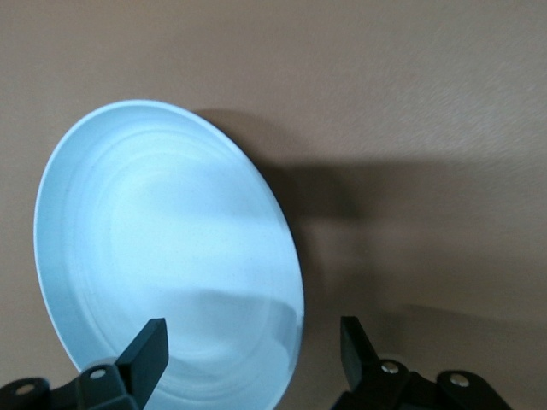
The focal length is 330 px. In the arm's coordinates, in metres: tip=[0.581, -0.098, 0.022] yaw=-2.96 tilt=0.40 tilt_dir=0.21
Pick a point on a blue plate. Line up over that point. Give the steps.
Blue plate: pixel (160, 224)
Going straight down, the gripper lands at: (271, 308)
Offset right in the image ≈ -0.077 m
Offset up in the image ≈ 0.043 m
Image right, in the arm's axes = (cos(yaw), sin(yaw)) = (cos(-2.96), sin(-2.96)) = (-0.984, -0.181)
Image up, in the arm's axes = (-sin(yaw), cos(yaw)) = (0.181, -0.984)
Move = offset right · image right + offset up · image up = -0.077 · (-0.984, -0.181) + 0.043 · (0.181, -0.984) = (0.084, -0.028) m
New position = tip + move = (0.581, -0.098) + (0.084, -0.028) = (0.665, -0.126) m
Length of the move = √(0.084² + (-0.028)²) = 0.089 m
Lined up already (within 0.02 m)? 0.089 ≥ 0.02, so no
